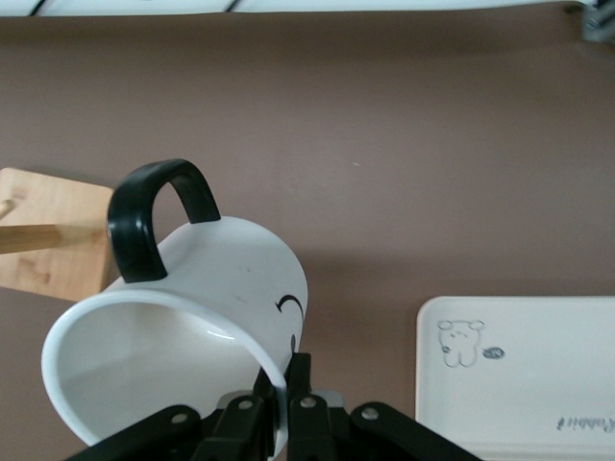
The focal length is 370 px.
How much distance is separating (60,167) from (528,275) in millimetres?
639

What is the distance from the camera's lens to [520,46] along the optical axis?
465 mm

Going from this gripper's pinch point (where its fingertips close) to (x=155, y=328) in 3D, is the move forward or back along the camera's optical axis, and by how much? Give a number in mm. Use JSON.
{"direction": "forward", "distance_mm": 23}

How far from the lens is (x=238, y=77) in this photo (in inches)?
19.02

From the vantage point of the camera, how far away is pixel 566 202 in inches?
18.65

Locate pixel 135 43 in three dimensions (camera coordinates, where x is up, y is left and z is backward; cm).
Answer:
(25.2, 23.0, -48.6)

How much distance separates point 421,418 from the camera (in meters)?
0.494

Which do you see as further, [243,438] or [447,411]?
[447,411]

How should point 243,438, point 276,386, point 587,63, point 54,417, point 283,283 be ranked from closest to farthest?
1. point 243,438
2. point 276,386
3. point 283,283
4. point 587,63
5. point 54,417

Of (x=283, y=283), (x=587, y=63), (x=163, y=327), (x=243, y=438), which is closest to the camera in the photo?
(x=243, y=438)

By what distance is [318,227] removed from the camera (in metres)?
0.490

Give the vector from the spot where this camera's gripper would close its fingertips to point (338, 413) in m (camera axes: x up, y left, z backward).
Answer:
(0.005, -0.019, 0.046)

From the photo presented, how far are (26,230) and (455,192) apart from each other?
20.91 inches

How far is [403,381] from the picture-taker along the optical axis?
19.52 inches

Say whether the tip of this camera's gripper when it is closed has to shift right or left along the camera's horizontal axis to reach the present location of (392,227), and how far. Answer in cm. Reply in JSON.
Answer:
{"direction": "right", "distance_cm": 11.7}

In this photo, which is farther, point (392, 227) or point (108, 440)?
point (392, 227)

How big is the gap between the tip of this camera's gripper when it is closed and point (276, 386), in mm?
31

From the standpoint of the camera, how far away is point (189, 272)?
5.05 inches

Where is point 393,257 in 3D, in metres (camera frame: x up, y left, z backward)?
(-0.031, -0.108, -0.488)

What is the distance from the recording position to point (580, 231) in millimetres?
475

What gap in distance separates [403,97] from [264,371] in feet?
1.396

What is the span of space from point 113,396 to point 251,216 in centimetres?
34.8

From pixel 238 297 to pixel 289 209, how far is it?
36.6cm

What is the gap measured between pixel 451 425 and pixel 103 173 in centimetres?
57.6

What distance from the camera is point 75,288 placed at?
19.68 inches

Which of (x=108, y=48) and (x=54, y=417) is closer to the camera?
(x=108, y=48)

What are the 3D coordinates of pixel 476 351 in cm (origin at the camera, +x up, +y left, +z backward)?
(-15.4, -21.8, -48.7)
